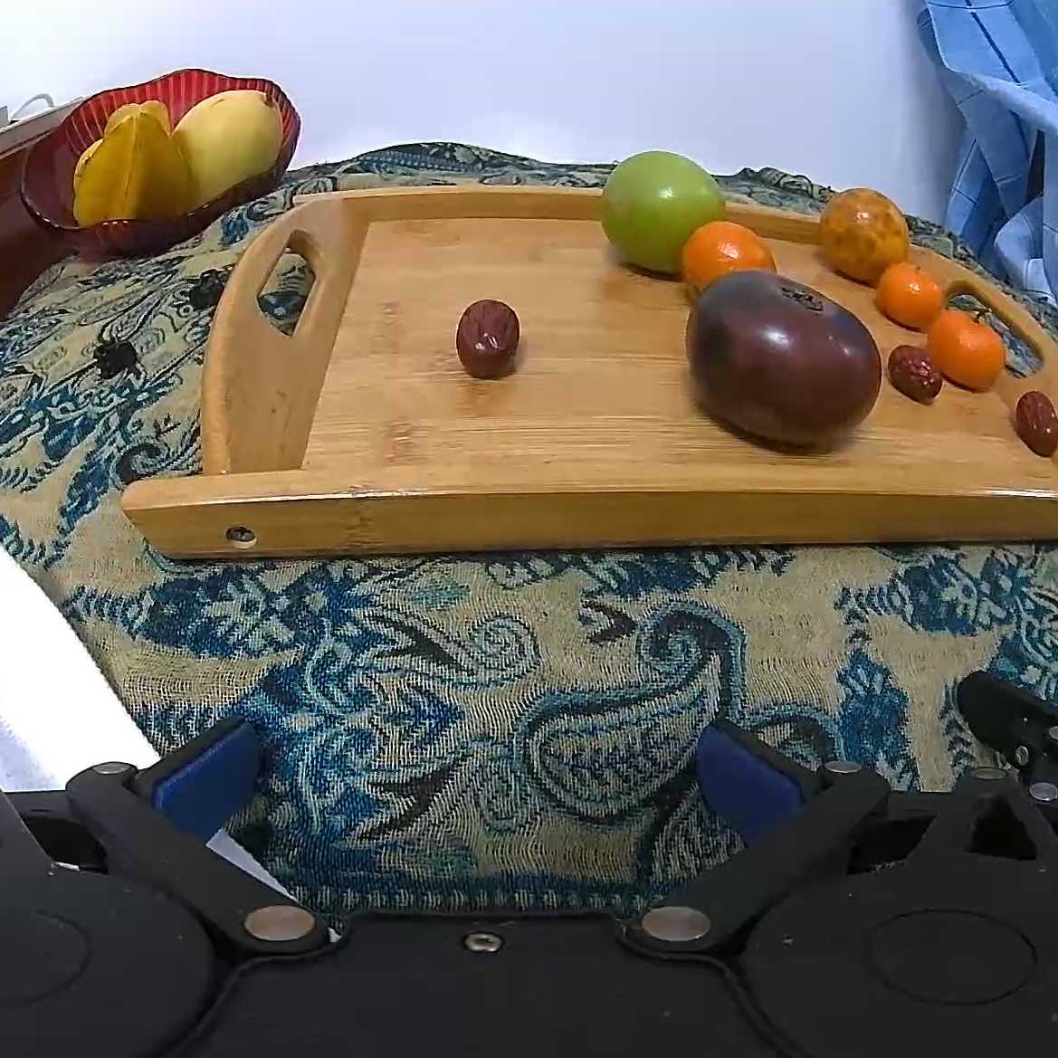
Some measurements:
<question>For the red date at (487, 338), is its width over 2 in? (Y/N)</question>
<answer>N.</answer>
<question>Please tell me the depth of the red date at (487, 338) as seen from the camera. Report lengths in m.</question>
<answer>0.220 m.</answer>
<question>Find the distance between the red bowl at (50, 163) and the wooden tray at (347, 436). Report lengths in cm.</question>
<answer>43.6 cm.</answer>
